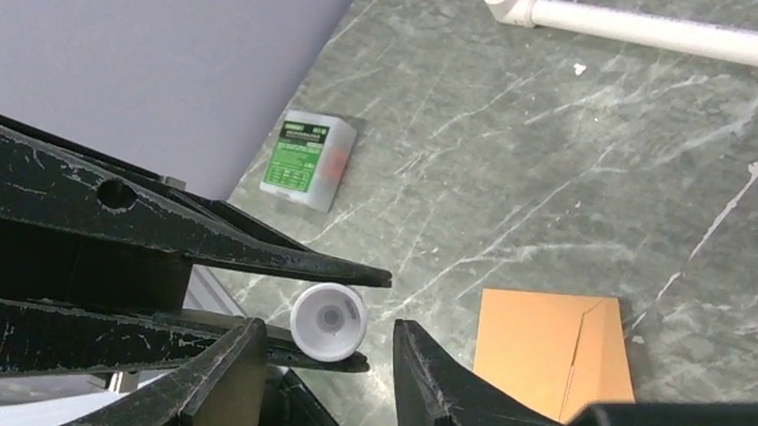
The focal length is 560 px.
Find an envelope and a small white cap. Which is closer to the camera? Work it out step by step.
Envelope: pixel (550, 356), depth ≈ 48.6 cm
Small white cap: pixel (328, 316), depth ≈ 14.6 cm
Comparison: 14.6 < 48.6
Closer to the camera: small white cap
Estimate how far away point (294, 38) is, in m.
0.724
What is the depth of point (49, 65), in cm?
56.1
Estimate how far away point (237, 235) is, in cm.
15.4
